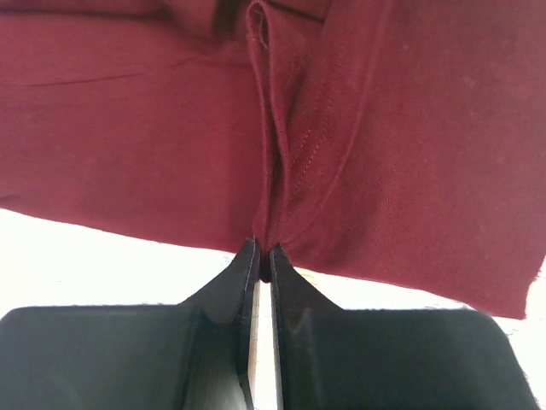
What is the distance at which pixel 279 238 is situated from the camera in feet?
0.491

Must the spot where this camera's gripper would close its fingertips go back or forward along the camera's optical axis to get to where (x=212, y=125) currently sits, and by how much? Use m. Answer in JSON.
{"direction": "forward", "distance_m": 0.023}

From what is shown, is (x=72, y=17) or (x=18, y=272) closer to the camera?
(x=72, y=17)

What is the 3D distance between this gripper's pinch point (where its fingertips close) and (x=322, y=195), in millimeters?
38

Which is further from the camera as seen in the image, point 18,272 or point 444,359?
point 18,272

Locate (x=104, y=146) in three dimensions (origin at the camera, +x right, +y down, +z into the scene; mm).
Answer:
(-83, -32, 171)

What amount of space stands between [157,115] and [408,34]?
128mm

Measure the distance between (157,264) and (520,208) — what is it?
0.194 metres

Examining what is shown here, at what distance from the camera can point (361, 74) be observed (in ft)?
0.502

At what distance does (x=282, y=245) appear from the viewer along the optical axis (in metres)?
0.158

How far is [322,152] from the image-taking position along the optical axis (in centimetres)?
15.6

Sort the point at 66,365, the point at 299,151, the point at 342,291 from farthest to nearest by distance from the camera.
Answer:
the point at 342,291 → the point at 299,151 → the point at 66,365

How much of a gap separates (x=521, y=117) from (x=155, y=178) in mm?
183

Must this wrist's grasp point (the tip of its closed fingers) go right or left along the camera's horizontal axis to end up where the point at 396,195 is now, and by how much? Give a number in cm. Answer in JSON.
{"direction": "right", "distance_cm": 6.5}

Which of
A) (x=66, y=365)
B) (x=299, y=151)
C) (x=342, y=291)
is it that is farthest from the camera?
(x=342, y=291)

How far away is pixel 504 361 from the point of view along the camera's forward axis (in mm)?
30

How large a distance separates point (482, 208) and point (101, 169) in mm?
195

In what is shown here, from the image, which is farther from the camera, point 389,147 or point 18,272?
point 18,272

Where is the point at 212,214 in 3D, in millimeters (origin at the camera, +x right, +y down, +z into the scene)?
(-28, 3, 173)

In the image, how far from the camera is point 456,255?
0.169 m

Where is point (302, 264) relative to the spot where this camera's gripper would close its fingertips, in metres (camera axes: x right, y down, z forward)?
(0.020, 0.010, 0.019)

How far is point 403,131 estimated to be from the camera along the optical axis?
0.528 feet

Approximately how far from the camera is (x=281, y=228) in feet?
0.490

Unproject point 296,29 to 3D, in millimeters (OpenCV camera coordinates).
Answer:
(14, -82, 153)

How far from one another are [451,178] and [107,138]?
0.175 m

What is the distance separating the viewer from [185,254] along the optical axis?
0.617ft

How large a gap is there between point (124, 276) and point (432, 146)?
7.09 inches
